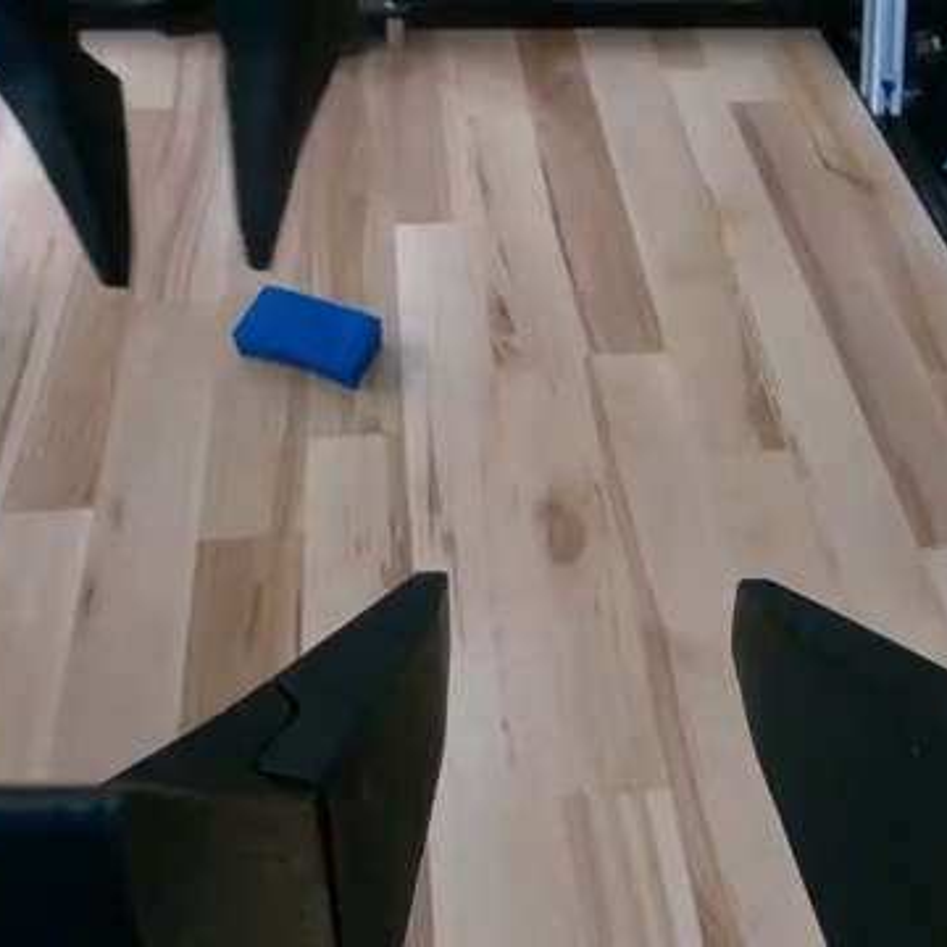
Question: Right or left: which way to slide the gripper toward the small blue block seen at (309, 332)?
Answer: left

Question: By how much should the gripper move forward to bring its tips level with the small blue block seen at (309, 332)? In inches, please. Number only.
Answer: 11.8

